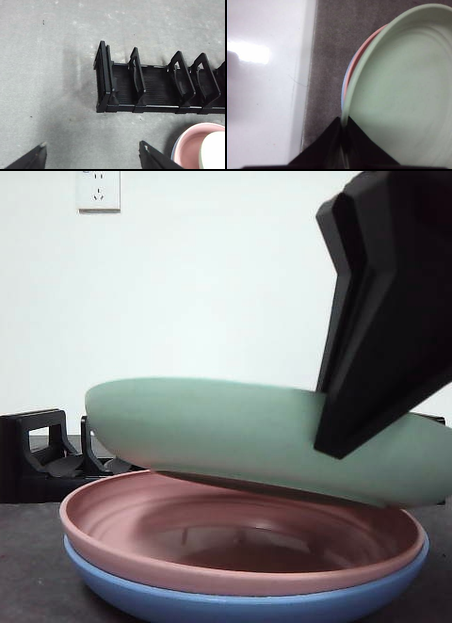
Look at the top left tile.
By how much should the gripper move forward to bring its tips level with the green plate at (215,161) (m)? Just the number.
0.165
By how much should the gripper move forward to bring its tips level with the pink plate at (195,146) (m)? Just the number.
0.218
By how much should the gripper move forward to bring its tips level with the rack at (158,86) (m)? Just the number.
0.316
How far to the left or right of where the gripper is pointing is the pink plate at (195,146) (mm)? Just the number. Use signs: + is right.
199
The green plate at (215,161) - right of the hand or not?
Yes.
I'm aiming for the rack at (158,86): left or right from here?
right
